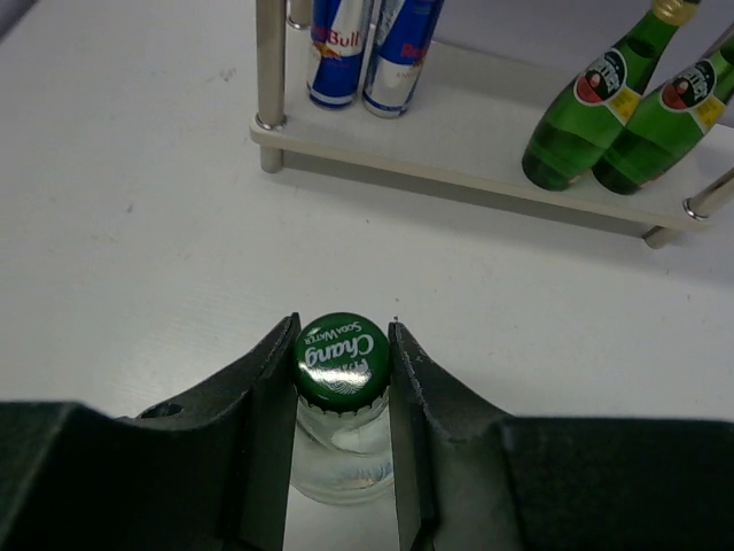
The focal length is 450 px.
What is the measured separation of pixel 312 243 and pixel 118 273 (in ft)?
0.593

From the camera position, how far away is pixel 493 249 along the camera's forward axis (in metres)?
0.490

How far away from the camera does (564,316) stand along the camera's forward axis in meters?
0.467

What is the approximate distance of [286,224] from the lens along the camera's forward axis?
459 mm

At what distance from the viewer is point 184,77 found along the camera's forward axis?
0.525m

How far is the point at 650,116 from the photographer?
40.2 centimetres

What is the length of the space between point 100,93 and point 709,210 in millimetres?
670

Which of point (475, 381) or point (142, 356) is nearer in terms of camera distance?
point (142, 356)

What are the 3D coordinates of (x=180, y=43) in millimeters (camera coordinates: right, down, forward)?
(-228, -290, 548)

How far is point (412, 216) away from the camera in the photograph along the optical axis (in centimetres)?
49.1

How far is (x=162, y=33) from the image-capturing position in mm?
550

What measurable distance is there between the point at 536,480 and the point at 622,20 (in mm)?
713

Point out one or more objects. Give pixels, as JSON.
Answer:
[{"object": "clear soda water bottle", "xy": [340, 459]}]

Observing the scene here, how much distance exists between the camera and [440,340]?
43.1cm

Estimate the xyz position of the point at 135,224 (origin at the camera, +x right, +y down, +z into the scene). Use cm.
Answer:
(-22.2, -5.2, 43.1)

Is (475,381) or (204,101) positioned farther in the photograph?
(204,101)

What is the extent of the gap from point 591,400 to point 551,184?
0.702 feet

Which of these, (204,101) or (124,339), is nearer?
(124,339)
